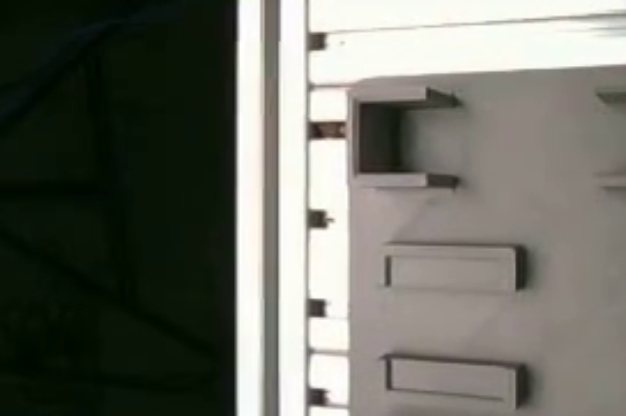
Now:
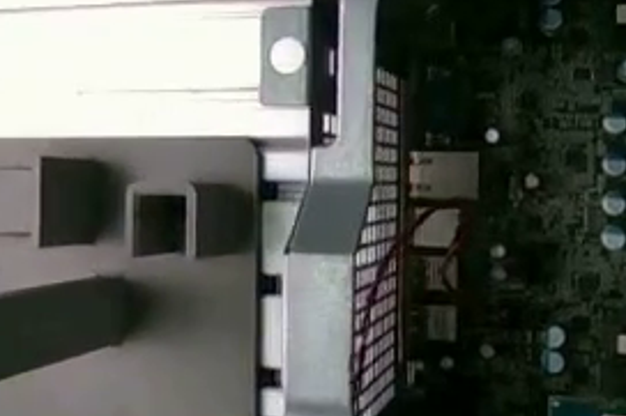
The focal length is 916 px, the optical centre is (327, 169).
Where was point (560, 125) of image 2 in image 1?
out of view
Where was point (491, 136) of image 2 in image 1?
out of view
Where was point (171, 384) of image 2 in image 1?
out of view
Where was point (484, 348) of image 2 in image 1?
out of view
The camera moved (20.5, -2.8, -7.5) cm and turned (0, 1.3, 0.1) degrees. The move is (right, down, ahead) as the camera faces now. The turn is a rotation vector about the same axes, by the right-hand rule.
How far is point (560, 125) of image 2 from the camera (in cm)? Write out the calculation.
In image 1: out of view, so can't triangulate
Estimated depth ≈ 30.7 cm
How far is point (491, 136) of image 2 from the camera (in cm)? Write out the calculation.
In image 1: out of view, so can't triangulate
Estimated depth ≈ 30.4 cm
